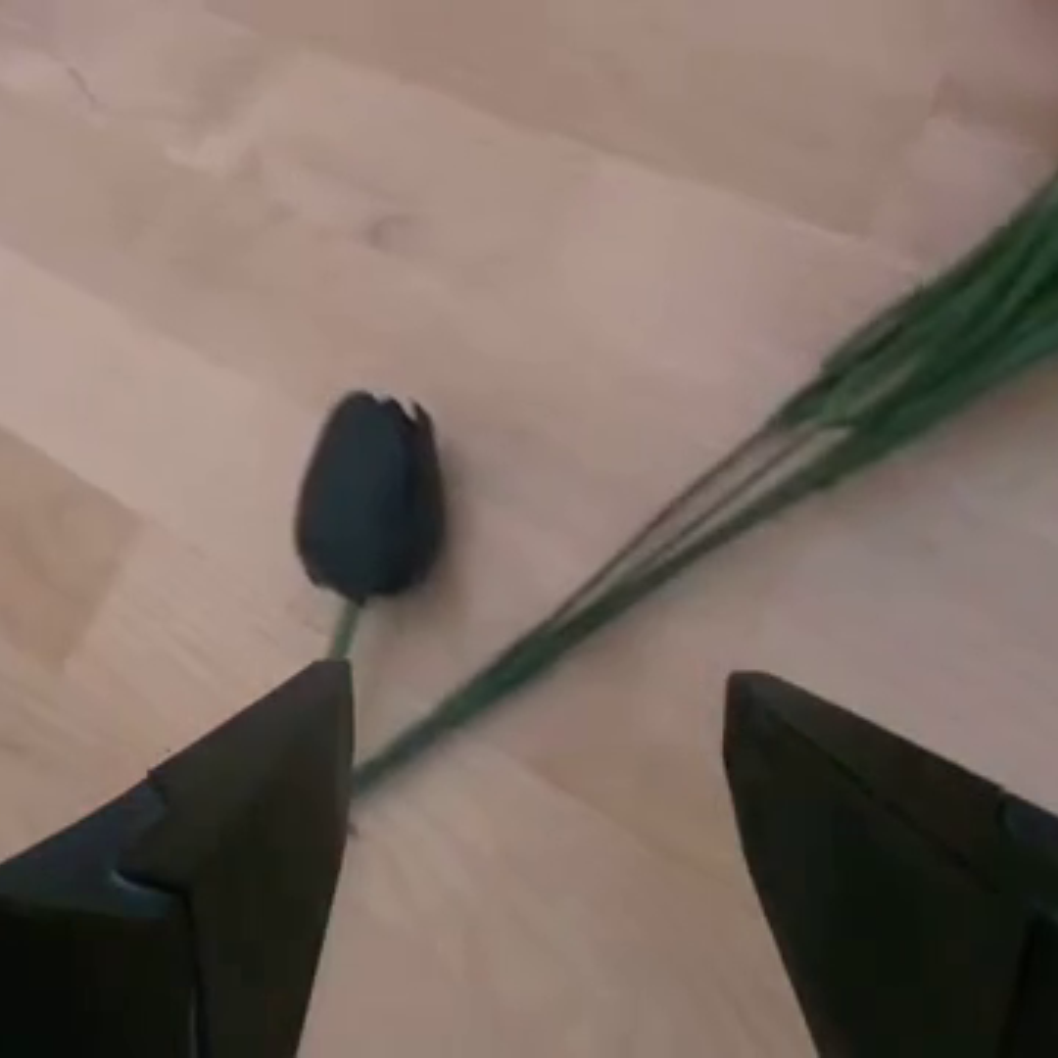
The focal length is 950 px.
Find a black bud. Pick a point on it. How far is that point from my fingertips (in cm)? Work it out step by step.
Where the fingertips would meet: pixel (547, 698), depth ≈ 10.9 cm
Black bud: pixel (368, 489), depth ≈ 20.7 cm
Forward = object depth - fingertip depth = 20.7 - 10.9 = 9.8 cm
Right of the fingertips ≈ -2.9 cm
Down from the fingertips ≈ -2.9 cm
Total distance = √(forward² + right² + down²) = √(9.8² + (-2.9)² + (-2.9)²) = 10.6 cm
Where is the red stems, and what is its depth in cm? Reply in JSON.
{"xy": [836, 415], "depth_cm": 20.1}
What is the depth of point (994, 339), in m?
0.182
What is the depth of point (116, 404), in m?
0.269
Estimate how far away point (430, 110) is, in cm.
25.9
